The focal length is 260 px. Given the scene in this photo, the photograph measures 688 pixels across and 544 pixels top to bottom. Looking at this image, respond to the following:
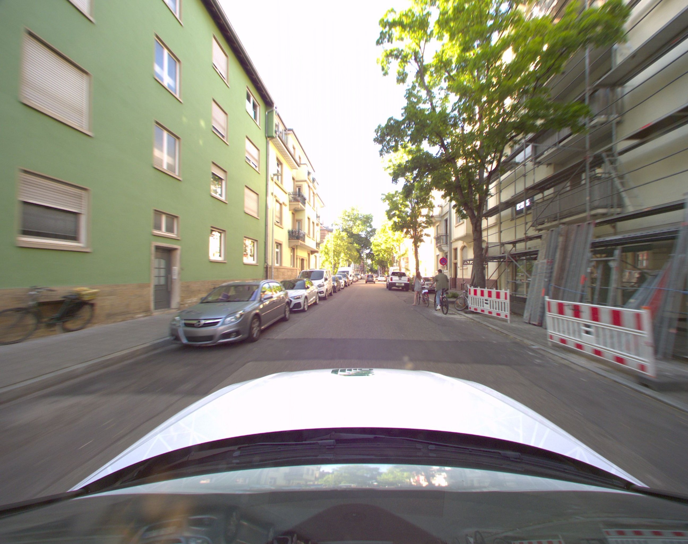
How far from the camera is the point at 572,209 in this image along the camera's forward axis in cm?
889

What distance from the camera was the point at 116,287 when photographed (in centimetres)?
738

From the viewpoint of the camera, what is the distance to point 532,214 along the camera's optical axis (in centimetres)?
1101

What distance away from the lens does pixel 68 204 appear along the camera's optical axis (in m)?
6.32

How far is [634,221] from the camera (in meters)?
7.54

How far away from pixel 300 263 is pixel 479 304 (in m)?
19.6

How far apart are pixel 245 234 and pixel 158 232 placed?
622cm

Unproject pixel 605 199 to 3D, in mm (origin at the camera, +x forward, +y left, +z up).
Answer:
(7889, -7877, 2149)

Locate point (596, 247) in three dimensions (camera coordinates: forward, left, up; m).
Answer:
(8.89, -8.55, 0.77)

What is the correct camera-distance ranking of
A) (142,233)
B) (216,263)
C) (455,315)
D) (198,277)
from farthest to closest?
1. (216,263)
2. (198,277)
3. (455,315)
4. (142,233)

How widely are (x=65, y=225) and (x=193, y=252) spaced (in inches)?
172

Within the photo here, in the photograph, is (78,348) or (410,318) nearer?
(78,348)

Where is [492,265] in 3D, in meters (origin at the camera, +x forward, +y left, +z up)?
(16.23, -9.08, 0.31)

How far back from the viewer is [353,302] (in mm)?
14332

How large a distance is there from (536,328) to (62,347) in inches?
449

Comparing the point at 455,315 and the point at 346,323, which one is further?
the point at 455,315

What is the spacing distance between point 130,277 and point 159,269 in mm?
1442

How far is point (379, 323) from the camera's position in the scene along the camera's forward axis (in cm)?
789

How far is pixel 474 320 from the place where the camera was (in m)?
9.13

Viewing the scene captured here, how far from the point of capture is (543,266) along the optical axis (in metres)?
8.04

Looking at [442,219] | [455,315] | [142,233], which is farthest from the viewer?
[442,219]

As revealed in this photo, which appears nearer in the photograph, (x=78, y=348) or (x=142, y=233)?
(x=78, y=348)

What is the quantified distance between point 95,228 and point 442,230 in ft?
87.4
